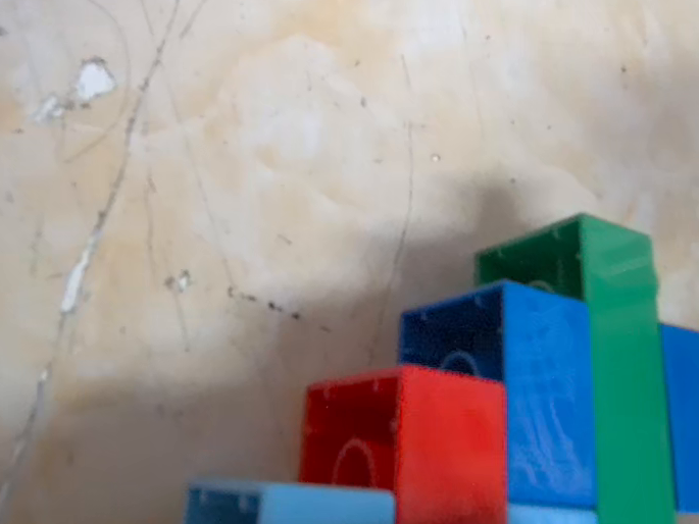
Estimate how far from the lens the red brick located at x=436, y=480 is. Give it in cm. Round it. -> It's about 10 cm away.
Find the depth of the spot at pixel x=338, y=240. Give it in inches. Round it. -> Close to 5 in.
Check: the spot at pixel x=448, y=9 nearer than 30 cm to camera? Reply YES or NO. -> YES
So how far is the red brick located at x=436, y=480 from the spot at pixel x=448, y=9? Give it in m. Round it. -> That's roughly 0.11 m.
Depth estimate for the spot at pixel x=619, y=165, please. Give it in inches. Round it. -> That's 7 in.
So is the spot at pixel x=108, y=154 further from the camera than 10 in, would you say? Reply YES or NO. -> NO
